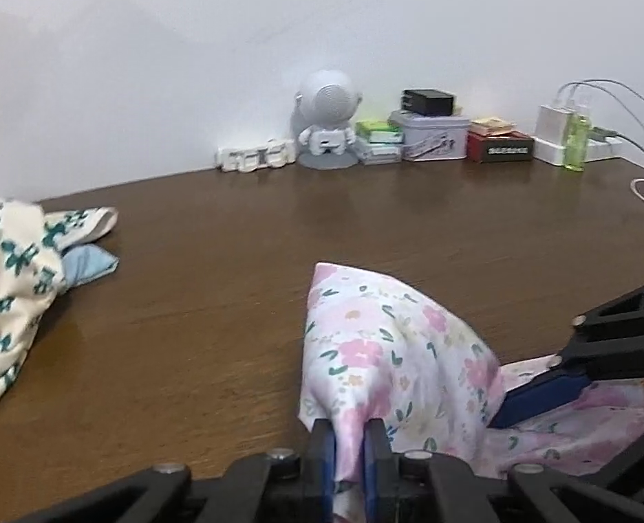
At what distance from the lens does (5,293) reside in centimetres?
31.6

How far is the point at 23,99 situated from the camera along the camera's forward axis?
0.591 m

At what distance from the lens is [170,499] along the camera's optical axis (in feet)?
0.264

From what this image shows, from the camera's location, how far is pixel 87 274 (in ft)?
1.407

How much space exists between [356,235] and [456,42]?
0.440 metres

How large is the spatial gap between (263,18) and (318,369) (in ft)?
2.039

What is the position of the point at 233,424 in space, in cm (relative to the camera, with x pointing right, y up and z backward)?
(-5.2, -9.3, -28.3)

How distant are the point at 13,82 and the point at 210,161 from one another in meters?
0.314

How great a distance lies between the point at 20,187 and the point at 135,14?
0.945 ft

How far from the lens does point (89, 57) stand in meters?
0.601

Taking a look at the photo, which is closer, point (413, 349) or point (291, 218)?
point (413, 349)

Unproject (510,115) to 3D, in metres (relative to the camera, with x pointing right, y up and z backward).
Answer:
(0.323, 0.260, -0.823)

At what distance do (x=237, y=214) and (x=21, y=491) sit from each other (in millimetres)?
380

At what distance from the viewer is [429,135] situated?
2.352 feet

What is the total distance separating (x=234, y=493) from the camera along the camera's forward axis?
3.35 inches

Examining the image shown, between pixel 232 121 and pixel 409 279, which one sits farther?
pixel 232 121

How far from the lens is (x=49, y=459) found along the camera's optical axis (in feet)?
0.829

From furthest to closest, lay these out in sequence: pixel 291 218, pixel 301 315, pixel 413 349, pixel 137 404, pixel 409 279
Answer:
pixel 291 218, pixel 409 279, pixel 301 315, pixel 137 404, pixel 413 349

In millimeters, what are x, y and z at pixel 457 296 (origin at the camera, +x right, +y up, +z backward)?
(109, -27, -402)

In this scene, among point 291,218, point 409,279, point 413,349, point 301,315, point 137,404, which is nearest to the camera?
point 413,349

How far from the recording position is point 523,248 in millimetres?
478

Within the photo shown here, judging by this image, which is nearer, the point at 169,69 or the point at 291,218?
the point at 291,218

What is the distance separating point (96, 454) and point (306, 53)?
602 mm
